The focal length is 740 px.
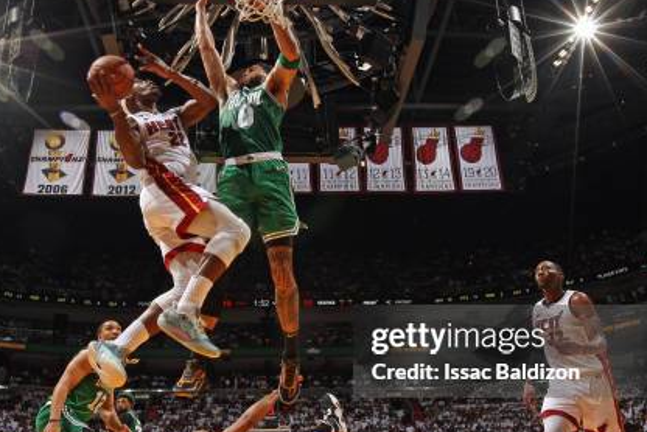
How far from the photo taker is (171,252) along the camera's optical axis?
15.4 ft

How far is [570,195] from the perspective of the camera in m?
31.4

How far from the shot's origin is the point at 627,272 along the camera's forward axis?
1120 inches

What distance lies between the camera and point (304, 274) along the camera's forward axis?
33.6 metres

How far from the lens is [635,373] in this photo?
24.7m

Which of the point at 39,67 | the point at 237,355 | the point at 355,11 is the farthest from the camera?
the point at 237,355

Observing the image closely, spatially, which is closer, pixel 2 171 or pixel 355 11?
pixel 355 11

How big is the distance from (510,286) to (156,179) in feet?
91.4

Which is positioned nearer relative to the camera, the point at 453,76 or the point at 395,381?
the point at 453,76

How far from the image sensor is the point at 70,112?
66.8 feet

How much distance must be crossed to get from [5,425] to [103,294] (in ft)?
28.1

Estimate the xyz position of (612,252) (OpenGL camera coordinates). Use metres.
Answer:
(11.27, -1.46, -29.86)

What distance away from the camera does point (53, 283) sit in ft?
104

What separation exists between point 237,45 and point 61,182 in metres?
8.53

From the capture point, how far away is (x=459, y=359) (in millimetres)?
28293

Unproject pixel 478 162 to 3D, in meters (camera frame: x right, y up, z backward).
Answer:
(3.79, 1.31, -18.61)

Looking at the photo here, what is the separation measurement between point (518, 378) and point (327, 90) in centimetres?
1867

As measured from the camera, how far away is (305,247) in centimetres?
3441

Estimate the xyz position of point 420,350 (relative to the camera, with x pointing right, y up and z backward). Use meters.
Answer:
(3.57, -4.98, -27.44)

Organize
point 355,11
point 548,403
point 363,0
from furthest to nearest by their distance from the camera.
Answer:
point 355,11
point 363,0
point 548,403

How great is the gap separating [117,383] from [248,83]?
2.35 m

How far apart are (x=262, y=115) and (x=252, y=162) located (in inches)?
13.4

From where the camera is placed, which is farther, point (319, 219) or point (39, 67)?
point (319, 219)
